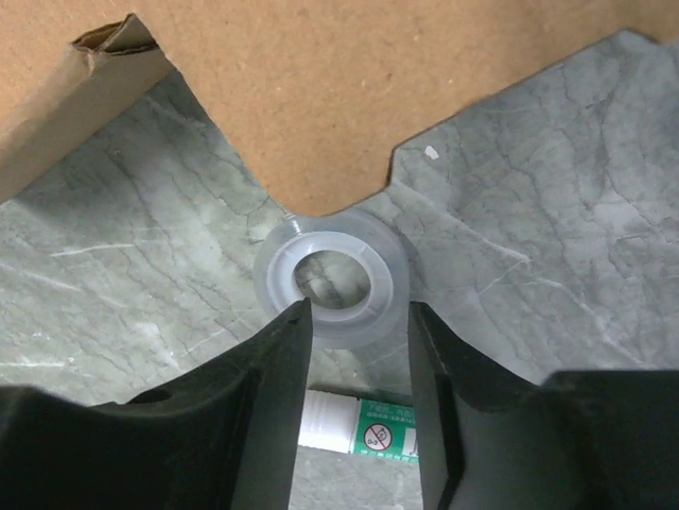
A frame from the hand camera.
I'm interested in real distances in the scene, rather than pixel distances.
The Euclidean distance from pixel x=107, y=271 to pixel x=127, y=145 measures 48 mm.
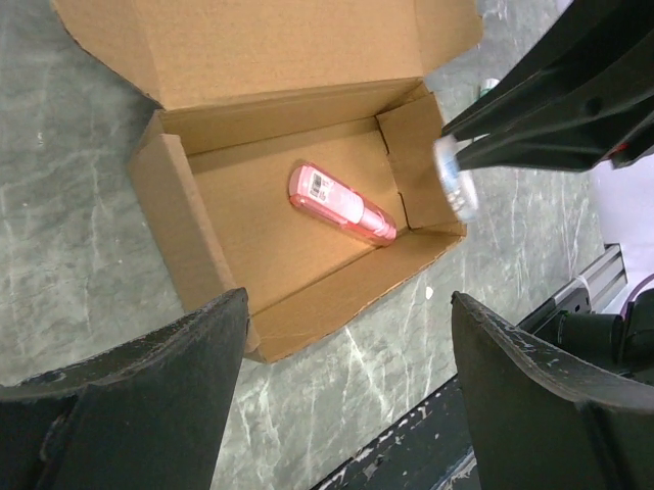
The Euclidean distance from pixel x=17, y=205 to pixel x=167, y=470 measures 139 mm.
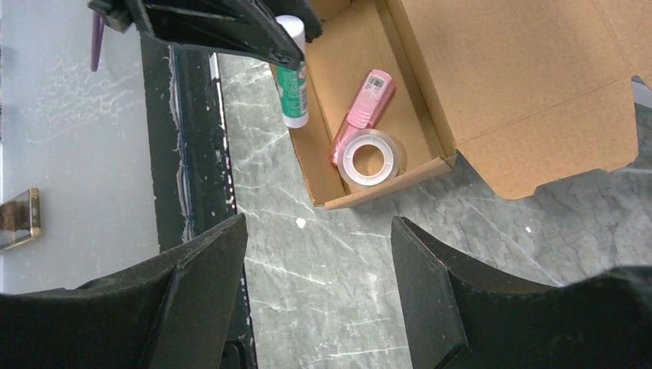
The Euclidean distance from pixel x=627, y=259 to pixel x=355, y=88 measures 226 mm.
